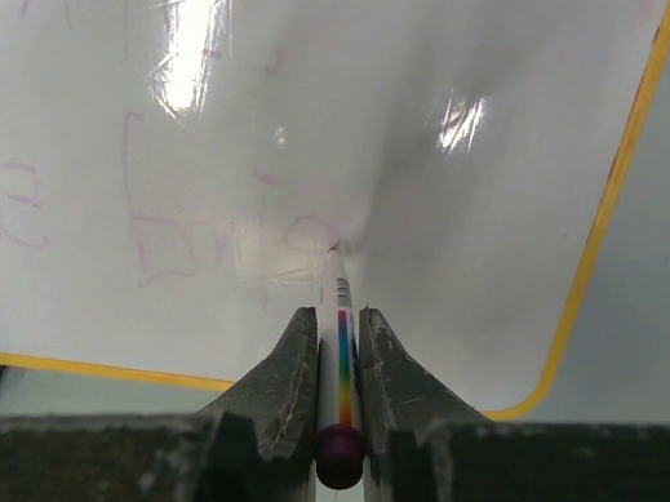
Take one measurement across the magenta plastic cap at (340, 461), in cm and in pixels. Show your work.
Physical size ≈ 1.0 cm
Opposite edges: (340, 425), (340, 489)
Size in the image = 489 - 425 = 64 px
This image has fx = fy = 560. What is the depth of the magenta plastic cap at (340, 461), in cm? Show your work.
Distance = focal length · physical size / size in the image = 560 · 1.0 / 64 = 8.8 cm
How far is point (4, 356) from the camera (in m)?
0.249
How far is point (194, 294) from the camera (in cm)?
23.8
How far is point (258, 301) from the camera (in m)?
0.240
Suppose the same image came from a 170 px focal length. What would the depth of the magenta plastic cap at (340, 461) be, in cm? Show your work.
Distance = focal length · physical size / size in the image = 170 · 1.0 / 64 = 2.7 cm
